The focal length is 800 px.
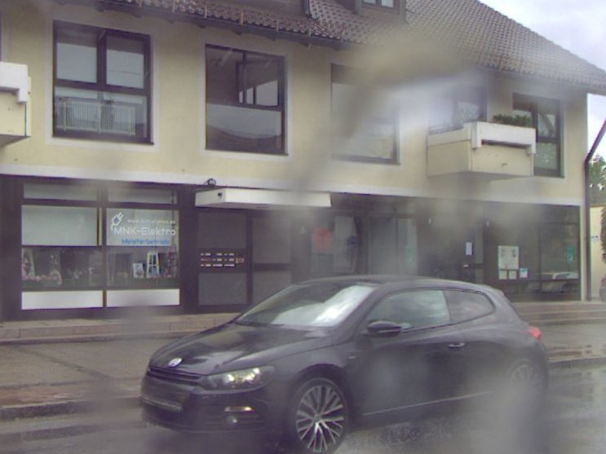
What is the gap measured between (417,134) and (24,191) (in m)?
10.5

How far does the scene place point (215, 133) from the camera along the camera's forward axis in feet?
68.7

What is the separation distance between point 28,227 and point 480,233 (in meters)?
12.8

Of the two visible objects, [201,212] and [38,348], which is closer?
[38,348]

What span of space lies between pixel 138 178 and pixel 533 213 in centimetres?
1435

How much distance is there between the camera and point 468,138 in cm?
2042

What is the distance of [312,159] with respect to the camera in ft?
62.3

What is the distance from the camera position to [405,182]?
2093cm

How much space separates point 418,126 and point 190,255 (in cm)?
751

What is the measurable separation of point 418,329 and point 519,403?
1.67 m

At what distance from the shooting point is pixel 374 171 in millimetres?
20279

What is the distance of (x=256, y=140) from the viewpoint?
18.9m

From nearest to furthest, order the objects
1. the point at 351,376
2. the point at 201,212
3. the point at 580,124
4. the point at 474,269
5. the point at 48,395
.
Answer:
the point at 351,376
the point at 48,395
the point at 201,212
the point at 474,269
the point at 580,124

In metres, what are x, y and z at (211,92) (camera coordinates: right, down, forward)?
(-2.40, -3.39, 21.08)

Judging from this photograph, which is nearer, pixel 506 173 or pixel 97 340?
pixel 97 340

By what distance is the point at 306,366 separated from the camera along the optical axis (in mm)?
6593

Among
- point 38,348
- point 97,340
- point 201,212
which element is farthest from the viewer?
point 201,212

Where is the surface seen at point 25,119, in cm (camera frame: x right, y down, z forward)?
(-514, -196, 1439)

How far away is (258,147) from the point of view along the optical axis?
58.8ft

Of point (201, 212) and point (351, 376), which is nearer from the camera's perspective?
point (351, 376)

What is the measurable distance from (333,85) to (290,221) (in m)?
3.63

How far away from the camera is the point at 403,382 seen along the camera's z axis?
279 inches

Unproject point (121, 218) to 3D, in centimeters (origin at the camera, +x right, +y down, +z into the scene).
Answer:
(-365, -16, 1599)
